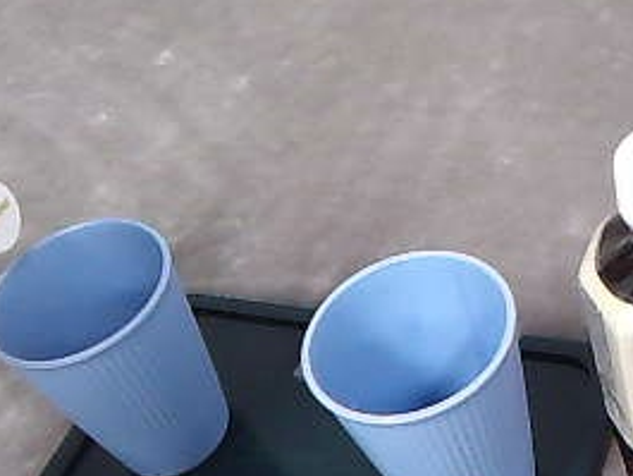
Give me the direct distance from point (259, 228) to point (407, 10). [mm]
205 millimetres

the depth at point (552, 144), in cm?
60.5 centimetres

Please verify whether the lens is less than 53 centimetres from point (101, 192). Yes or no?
No

